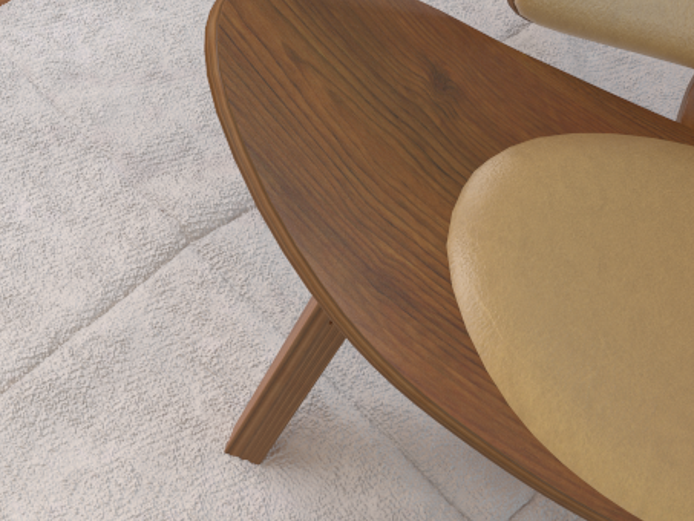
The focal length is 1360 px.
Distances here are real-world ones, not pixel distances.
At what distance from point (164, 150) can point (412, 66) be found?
48 cm

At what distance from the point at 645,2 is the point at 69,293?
2.16 feet

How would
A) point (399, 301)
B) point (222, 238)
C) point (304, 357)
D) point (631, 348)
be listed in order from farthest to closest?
point (222, 238), point (304, 357), point (631, 348), point (399, 301)

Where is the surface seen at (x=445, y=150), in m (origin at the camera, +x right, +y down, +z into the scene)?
(0.08, -0.09, 1.14)

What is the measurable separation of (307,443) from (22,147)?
0.48 m

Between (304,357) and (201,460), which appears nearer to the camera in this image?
(304,357)

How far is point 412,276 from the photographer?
104cm

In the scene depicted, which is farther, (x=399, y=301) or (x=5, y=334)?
(x=5, y=334)

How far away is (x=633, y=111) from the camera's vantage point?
1.32m

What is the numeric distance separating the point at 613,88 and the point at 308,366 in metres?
0.64

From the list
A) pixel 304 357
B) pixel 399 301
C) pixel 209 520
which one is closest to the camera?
pixel 399 301

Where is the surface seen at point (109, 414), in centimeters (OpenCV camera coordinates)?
(-24, 16, 139)

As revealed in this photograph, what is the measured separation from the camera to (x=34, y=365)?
1403mm

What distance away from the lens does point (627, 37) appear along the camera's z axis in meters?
1.30

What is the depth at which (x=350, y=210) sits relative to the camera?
3.37ft

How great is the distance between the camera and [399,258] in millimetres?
1044

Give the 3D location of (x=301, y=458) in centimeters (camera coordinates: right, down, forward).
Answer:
(-5, 20, 139)

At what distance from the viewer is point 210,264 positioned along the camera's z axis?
58.4 inches

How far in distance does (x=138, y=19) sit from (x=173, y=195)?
11.0 inches

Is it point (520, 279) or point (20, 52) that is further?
point (20, 52)

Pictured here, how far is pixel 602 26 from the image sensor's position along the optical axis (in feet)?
4.21

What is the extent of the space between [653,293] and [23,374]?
64 centimetres

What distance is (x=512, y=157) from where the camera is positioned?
118cm
